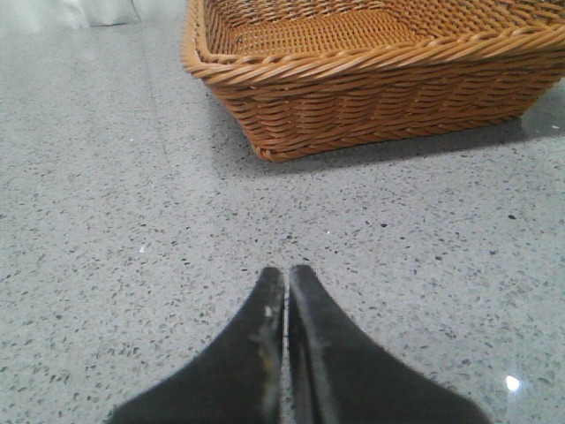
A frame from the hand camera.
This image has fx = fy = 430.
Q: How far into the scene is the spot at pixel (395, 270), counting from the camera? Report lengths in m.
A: I'd say 0.185 meters.
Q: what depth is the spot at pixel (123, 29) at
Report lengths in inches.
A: It's 21.8 inches away.
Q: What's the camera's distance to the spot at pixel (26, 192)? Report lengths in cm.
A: Its depth is about 25.7 centimeters.
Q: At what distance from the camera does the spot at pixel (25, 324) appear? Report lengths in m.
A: Approximately 0.176 meters.
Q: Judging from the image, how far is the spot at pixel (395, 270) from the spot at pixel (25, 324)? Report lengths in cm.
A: Somewhere around 15.3 centimeters.
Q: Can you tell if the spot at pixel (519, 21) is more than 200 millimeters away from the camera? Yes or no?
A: yes
